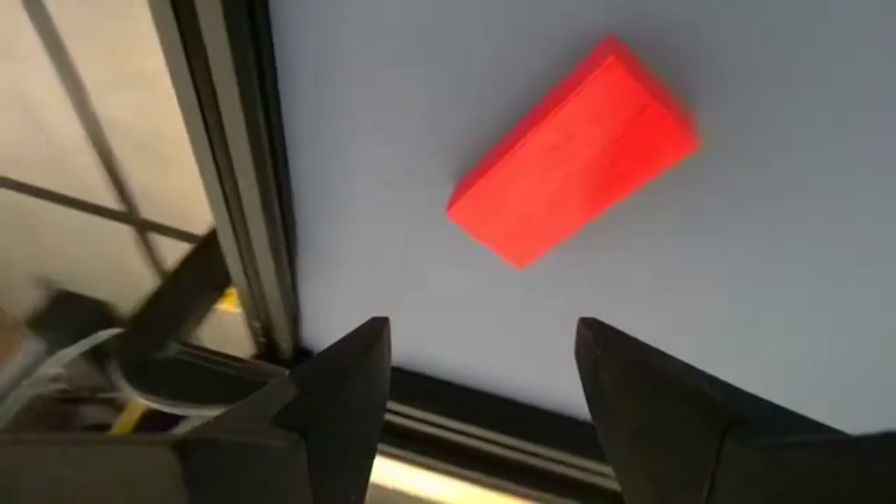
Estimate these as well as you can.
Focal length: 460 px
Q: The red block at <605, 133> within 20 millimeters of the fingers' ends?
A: Nope.
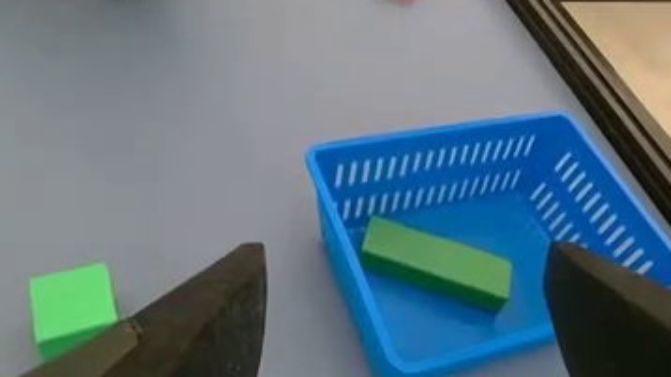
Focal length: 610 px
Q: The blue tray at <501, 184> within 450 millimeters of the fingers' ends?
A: Yep.
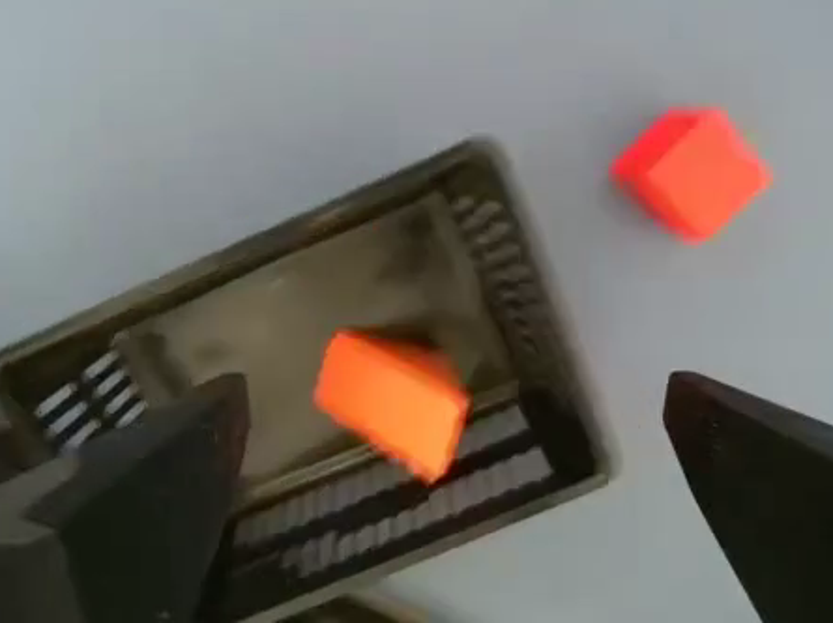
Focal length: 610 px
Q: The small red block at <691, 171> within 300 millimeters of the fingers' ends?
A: Yep.
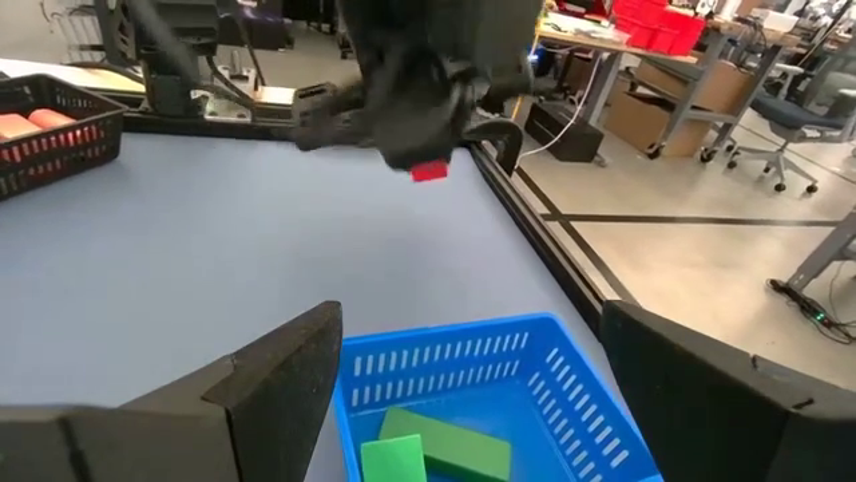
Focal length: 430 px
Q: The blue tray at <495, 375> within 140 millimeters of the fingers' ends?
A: Nope.
